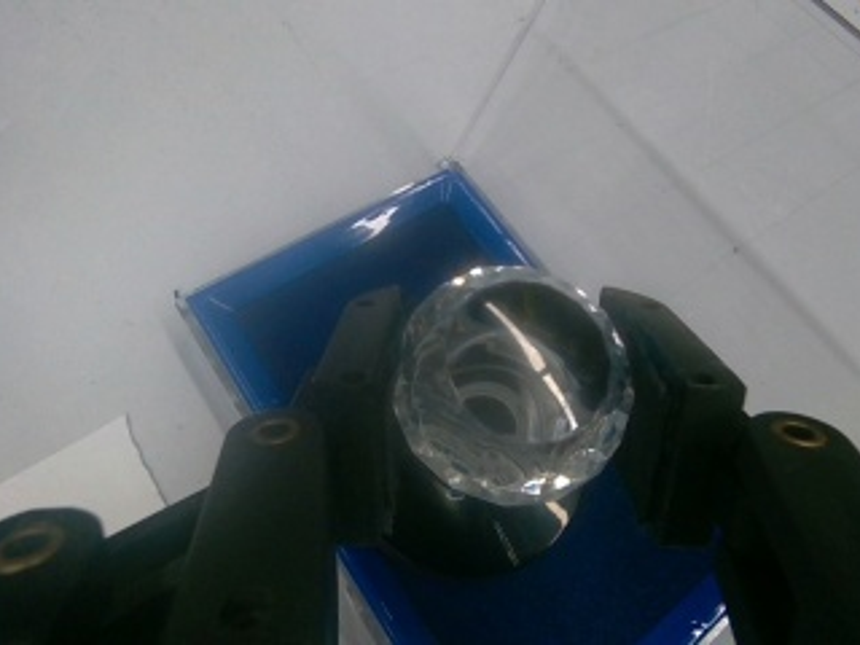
Should a rope on the paper near x=92, y=477 be pulled rightwards to centre it in the frame? Yes
Is the strip of image to the left of the paper near x=92, y=477 wider than the strip to its right? No
